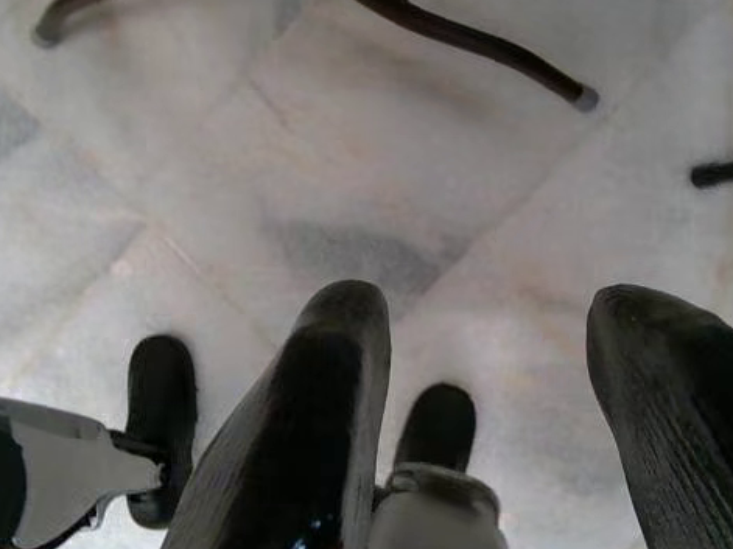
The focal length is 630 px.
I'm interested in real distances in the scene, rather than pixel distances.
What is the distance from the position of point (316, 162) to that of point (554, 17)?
30.3 centimetres

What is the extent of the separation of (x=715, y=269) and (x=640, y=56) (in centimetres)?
23.9

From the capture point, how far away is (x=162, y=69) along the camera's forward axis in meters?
0.71

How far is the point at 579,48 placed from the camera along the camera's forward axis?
2.175 feet

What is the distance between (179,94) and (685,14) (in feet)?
1.84

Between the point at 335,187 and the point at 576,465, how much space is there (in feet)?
1.24

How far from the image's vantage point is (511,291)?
0.65 meters

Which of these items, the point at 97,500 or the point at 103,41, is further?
the point at 103,41

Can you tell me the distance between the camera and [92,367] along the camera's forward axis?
69.0cm

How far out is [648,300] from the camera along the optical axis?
0.286 ft

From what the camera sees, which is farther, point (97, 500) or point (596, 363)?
point (97, 500)

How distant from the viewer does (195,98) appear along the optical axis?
27.78 inches

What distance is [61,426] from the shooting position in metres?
0.45

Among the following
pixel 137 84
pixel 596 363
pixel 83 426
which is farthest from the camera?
pixel 137 84

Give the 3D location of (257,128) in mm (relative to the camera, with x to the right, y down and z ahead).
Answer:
(-119, -160, 693)

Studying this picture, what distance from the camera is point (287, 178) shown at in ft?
2.24

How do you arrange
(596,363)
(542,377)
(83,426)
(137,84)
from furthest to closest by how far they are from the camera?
1. (137,84)
2. (542,377)
3. (83,426)
4. (596,363)

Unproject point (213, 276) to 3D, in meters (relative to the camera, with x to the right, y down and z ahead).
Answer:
(-0.163, 0.002, 0.683)

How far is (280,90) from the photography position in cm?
69.4

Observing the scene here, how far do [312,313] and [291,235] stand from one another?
23.38 inches

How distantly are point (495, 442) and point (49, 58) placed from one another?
658mm

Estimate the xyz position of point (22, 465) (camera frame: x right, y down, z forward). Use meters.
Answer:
(-0.208, 0.116, 0.393)

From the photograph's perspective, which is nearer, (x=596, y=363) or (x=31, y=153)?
(x=596, y=363)
